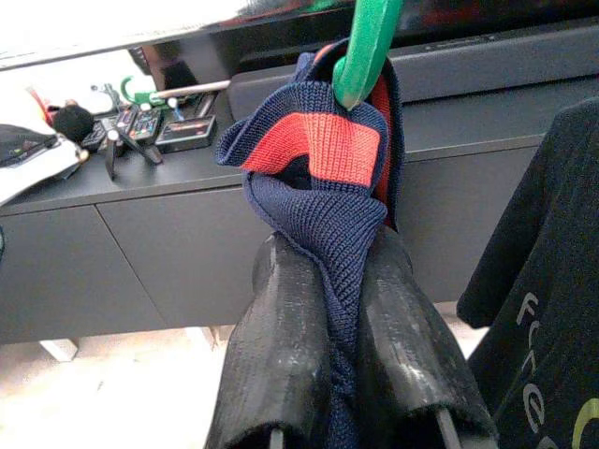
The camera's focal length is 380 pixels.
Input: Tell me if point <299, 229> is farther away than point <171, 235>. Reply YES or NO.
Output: NO.
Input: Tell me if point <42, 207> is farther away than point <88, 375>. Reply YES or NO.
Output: NO.
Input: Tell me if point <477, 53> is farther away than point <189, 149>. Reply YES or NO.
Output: NO.
